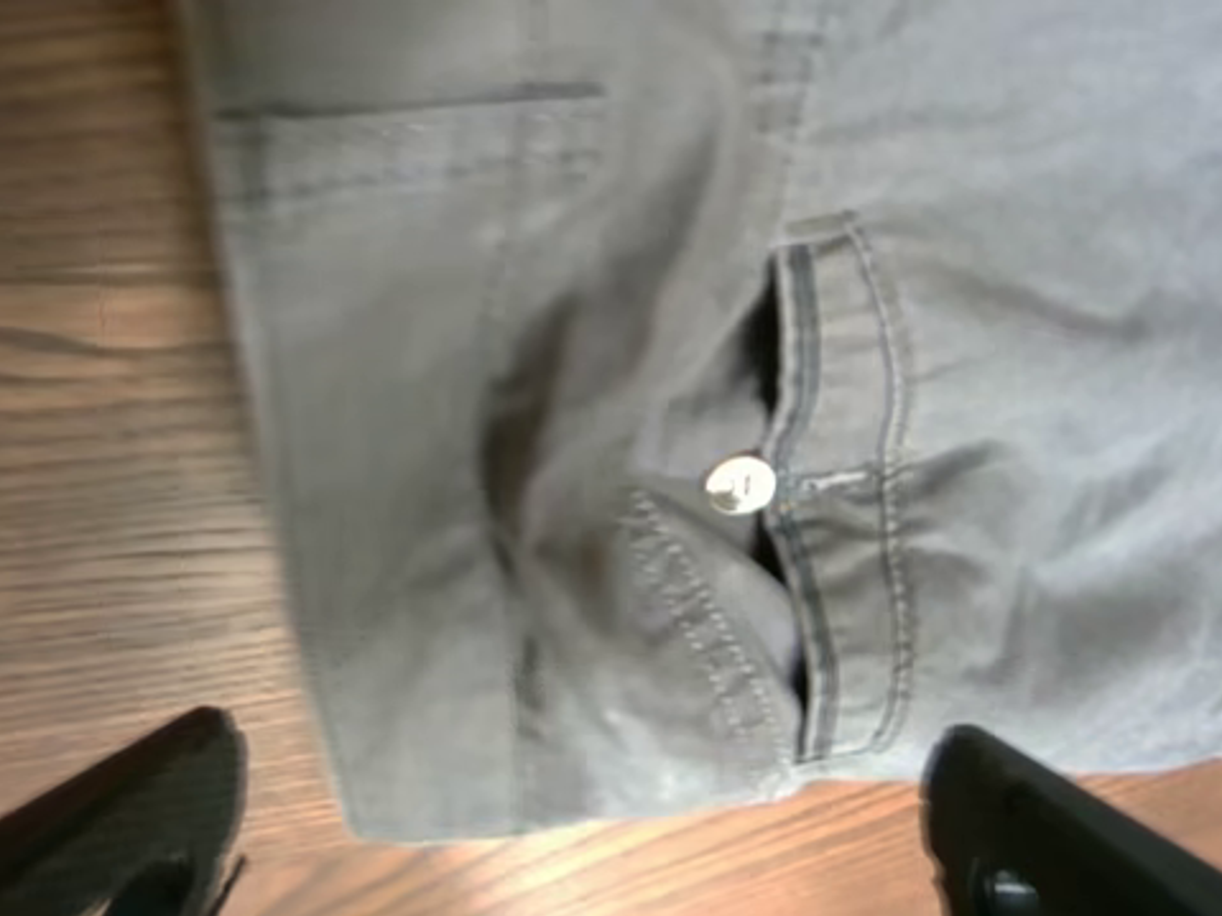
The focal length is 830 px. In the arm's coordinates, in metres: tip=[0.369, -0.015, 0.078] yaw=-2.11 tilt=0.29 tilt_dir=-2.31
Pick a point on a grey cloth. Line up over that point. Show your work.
Grey cloth: at (1054, 192)
Where the gripper would land: (481, 464)
Gap right in the picture ≈ 0.126 m
Gap up in the picture ≈ 0.041 m
Picture right, in the arm's axes = (cos(yaw), sin(yaw)) = (cos(-2.11), sin(-2.11)) = (-0.513, -0.858)
Picture up, in the arm's axes = (-sin(yaw), cos(yaw)) = (0.858, -0.513)
Move = gap right × picture right + gap up × picture up = 0.126 × (-0.513, -0.858) + 0.041 × (0.858, -0.513) = (-0.029, -0.129) m
New position = tip + move = (0.369, -0.015) + (-0.029, -0.129) = (0.340, -0.144) m
Length of the move = √((-0.029)² + (-0.129)²) = 0.132 m
Already lined up (within 0.02 m)? 0.132 ≥ 0.02, so no
